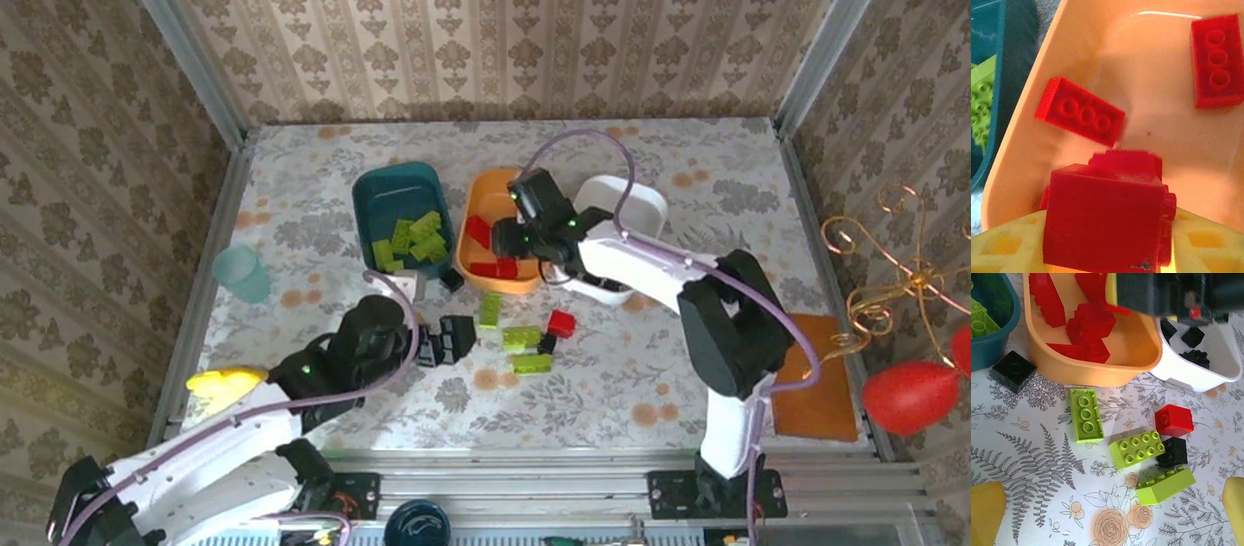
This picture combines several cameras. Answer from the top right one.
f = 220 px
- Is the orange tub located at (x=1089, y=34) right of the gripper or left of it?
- Hmm, left.
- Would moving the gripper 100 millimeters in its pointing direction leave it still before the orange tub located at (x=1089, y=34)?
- yes
